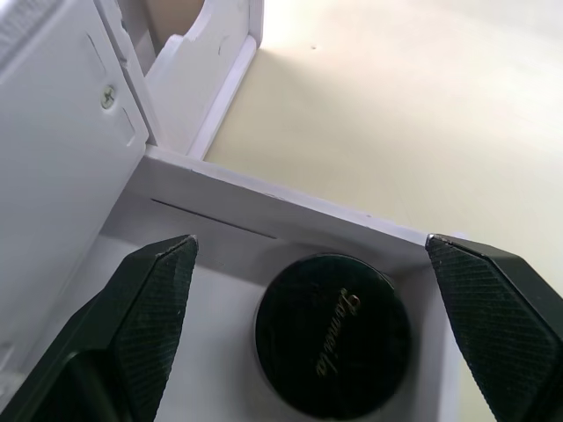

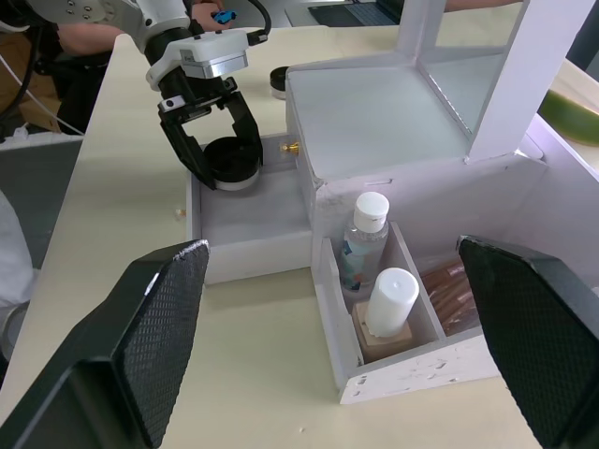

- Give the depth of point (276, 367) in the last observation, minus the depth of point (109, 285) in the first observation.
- 220 millimetres
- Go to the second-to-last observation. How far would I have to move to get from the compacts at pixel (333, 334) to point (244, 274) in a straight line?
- ~44 millimetres
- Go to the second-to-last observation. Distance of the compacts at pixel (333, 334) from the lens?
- ~102 millimetres
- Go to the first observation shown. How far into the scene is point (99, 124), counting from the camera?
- ~84 millimetres
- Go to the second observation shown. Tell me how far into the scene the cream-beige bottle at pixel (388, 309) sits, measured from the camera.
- ~208 millimetres
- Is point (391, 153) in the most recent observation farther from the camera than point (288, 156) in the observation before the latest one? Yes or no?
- Yes
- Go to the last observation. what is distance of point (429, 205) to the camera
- ~293 millimetres
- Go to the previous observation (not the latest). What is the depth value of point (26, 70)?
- ~62 millimetres
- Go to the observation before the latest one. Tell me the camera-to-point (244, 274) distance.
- ~133 millimetres
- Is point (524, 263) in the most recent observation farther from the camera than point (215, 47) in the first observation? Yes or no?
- No
